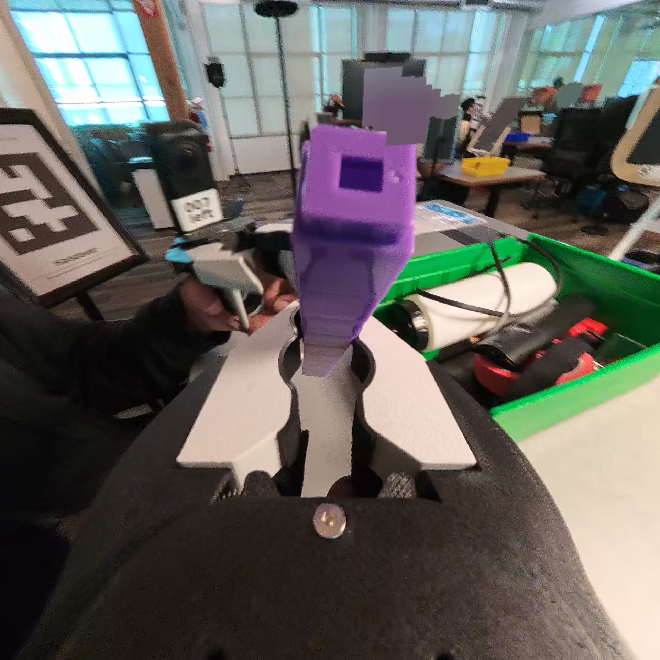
The framed marker sign seen at x=46, y=214 and the white roll seen at x=482, y=303: which of them is farther from the lens?
Answer:
The framed marker sign
Depth of the purple bar seen at x=342, y=257 from the viewer? Roughly is fine.
Answer:
5 centimeters
Now find how far the framed marker sign seen at x=46, y=214 is from the white roll seen at x=482, y=303. Roughly is fine.
Answer:
74 centimeters
Give me the range from the camera to the point at x=572, y=517. Roughly is fine.
Answer:
21 centimeters
Camera distance of the point at x=41, y=318? Roughly is fine.
Answer:
34 centimeters
Estimate the distance between the camera and the point at x=581, y=214. Roughly is fine.
Answer:
334 centimeters
what is distance of the point at x=504, y=132 to the camera
Roughly is fine.
Answer:
239 centimeters
Verify: the point at x=166, y=362 has smaller depth from the camera than the point at x=172, y=241.
Answer:
Yes
